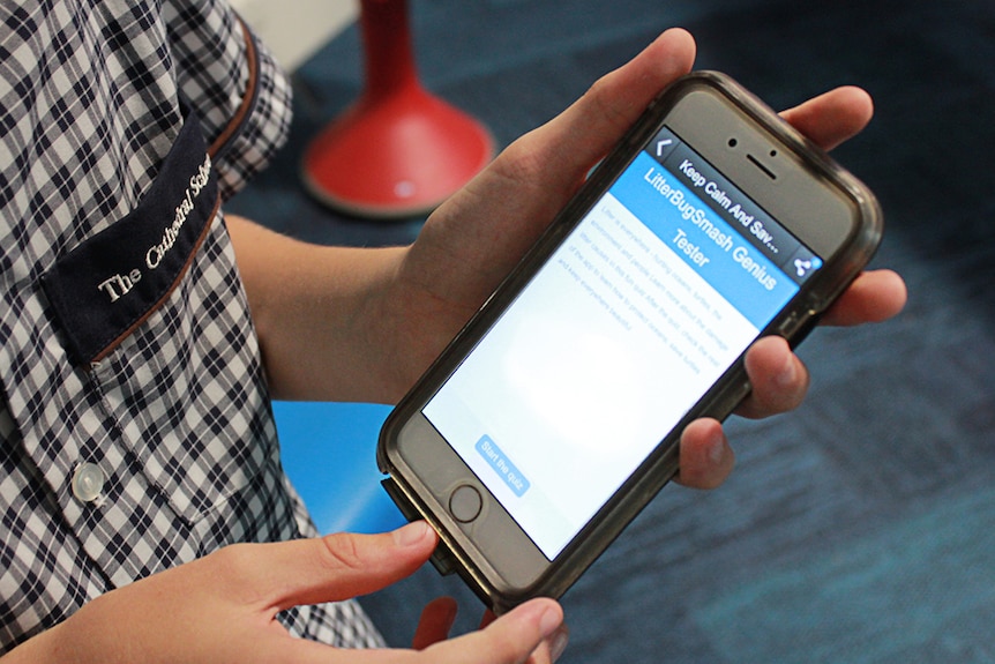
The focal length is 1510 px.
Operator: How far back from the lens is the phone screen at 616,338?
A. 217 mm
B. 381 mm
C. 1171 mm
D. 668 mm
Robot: B. 381 mm
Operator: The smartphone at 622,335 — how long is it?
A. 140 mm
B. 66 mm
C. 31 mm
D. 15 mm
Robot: A. 140 mm
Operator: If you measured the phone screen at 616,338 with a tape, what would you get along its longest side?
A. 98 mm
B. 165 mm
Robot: A. 98 mm
